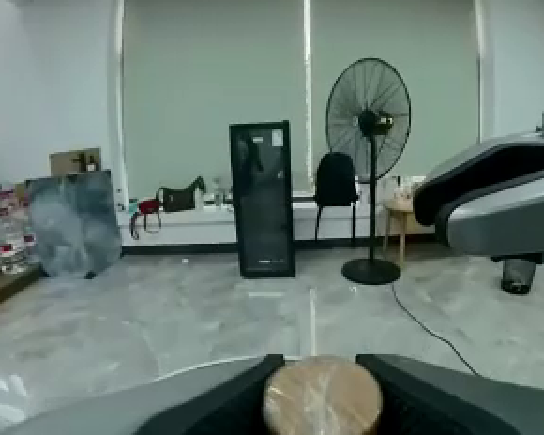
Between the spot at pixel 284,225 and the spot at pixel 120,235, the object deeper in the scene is the spot at pixel 120,235.
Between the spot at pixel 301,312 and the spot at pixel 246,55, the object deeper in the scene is the spot at pixel 246,55.
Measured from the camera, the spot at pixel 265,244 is 1.92 meters away.
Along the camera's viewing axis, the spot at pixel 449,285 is 1.59 meters out.
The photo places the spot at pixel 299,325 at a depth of 1.39 meters.
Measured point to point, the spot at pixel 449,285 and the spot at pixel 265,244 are 1.26 meters apart.
